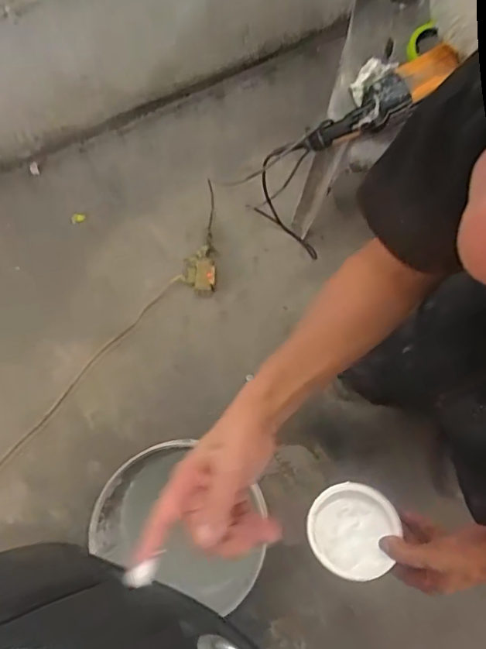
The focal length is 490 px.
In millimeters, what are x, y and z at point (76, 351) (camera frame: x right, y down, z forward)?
(-413, 68, 1218)

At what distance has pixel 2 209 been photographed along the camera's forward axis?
122.0cm

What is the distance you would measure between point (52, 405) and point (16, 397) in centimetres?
8.8

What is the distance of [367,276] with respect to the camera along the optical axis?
46.2 centimetres

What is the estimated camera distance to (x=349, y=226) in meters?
1.191

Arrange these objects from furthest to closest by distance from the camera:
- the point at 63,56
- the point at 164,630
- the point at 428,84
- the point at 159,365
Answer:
1. the point at 159,365
2. the point at 63,56
3. the point at 428,84
4. the point at 164,630

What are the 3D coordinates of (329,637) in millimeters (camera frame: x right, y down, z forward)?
(183, 663, 1043)

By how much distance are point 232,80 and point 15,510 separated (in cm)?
115.3

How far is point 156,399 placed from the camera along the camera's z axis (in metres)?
1.174

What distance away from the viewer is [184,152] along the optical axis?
1.244 metres

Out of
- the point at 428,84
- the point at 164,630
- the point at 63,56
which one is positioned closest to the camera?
the point at 164,630

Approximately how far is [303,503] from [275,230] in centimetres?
65.1

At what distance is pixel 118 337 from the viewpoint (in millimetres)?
1195

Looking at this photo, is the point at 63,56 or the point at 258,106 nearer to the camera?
the point at 63,56

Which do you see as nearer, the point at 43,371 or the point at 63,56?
the point at 63,56

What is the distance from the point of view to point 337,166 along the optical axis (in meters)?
0.925

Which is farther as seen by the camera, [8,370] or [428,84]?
[8,370]

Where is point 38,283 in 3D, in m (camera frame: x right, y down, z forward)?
(-0.509, -0.103, 1.225)

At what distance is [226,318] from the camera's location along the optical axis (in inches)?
47.79

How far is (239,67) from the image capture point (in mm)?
1228

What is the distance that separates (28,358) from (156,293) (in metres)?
0.353

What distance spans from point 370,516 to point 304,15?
111.1cm

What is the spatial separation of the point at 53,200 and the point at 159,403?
1.854ft
